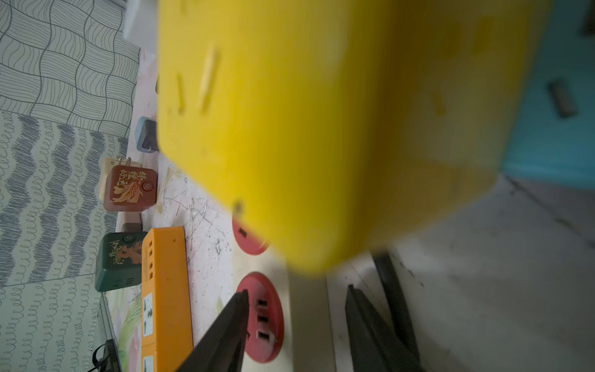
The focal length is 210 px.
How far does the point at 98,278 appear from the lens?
0.919 ft

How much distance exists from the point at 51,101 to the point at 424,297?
0.77 metres

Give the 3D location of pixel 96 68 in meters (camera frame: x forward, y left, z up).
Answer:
(0.538, 0.514, 0.275)

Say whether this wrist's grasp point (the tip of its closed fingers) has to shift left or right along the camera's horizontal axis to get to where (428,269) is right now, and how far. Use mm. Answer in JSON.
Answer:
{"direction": "right", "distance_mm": 52}

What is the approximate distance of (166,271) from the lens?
0.21 metres

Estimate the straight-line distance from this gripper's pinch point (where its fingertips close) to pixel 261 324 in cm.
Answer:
2.0

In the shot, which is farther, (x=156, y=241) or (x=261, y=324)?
(x=156, y=241)

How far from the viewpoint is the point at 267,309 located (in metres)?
0.10

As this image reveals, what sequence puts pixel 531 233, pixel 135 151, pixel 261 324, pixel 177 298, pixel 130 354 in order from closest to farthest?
1. pixel 531 233
2. pixel 261 324
3. pixel 177 298
4. pixel 130 354
5. pixel 135 151

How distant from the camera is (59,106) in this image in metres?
0.49

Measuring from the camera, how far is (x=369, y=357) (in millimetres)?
63

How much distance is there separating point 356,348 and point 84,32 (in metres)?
0.81

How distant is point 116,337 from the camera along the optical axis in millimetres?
414

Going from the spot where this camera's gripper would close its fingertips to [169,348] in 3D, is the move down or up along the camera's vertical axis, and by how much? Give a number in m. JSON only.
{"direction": "down", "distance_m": 0.086}

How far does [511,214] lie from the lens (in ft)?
0.23

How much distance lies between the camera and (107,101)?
0.56 meters

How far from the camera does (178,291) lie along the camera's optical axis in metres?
0.21

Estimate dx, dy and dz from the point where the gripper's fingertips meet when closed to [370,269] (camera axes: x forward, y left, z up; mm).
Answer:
(2, -35, 13)

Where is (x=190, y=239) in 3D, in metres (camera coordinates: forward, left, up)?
(0.232, 0.116, -0.060)

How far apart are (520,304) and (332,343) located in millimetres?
76

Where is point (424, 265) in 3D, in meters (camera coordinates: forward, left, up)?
(0.083, -0.052, -0.031)

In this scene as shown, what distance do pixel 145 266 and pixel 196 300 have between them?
75 millimetres

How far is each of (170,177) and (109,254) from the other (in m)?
0.12

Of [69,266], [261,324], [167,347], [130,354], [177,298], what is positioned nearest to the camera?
[261,324]

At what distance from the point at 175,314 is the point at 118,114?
608 millimetres

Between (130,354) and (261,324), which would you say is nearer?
(261,324)
